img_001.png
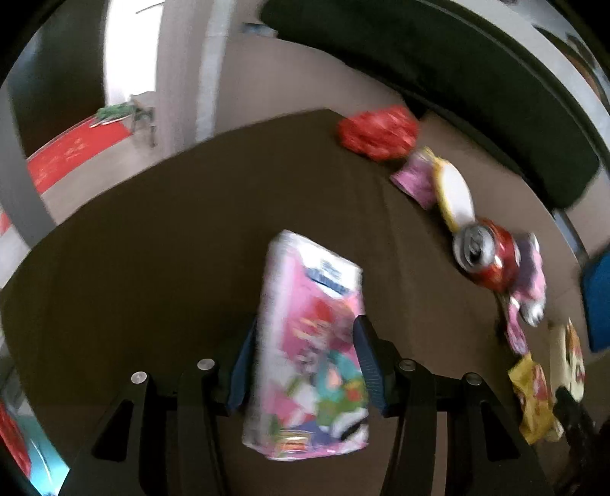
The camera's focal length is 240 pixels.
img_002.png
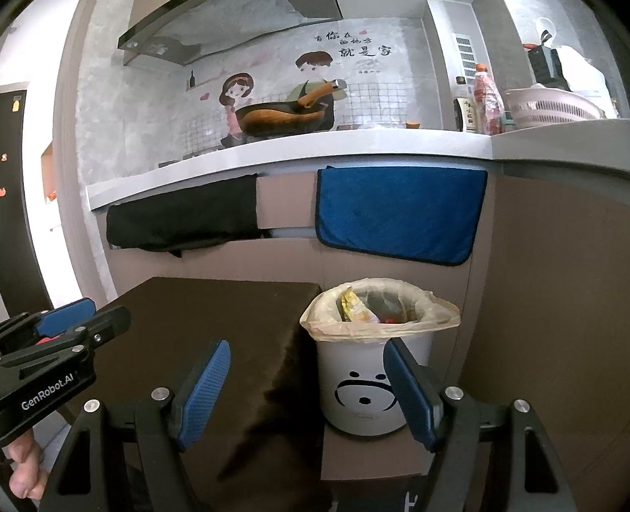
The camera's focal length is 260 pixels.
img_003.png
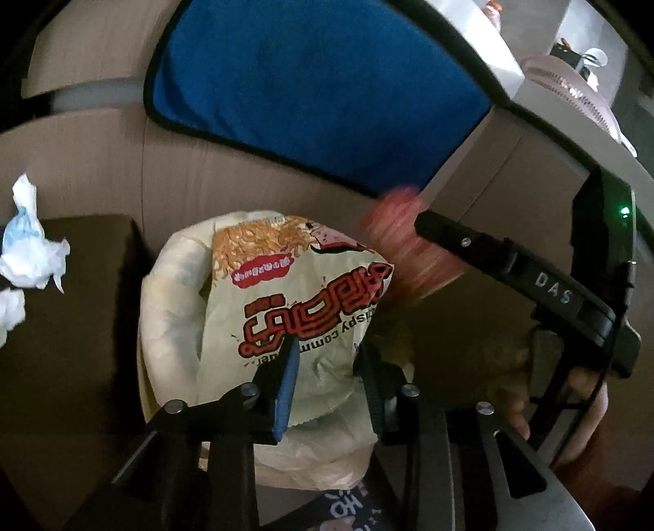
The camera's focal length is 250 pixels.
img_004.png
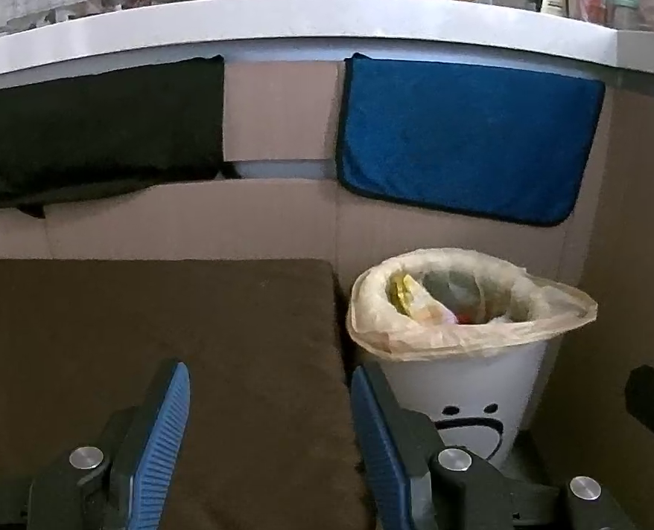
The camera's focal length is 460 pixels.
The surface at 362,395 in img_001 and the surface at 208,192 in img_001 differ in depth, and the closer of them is the surface at 362,395 in img_001.
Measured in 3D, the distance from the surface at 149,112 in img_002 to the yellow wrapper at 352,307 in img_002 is 54.2 inches.
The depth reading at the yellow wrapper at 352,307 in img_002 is 20.1 inches.
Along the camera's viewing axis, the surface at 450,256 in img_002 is 20.8 inches out.
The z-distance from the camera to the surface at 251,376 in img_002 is 13.2 inches.
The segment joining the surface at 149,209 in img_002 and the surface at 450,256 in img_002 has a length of 33.0 inches.
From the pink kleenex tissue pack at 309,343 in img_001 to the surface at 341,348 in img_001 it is 0.7 inches.
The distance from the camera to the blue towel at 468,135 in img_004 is 22.1 inches.
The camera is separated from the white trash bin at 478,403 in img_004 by 17.2 inches.
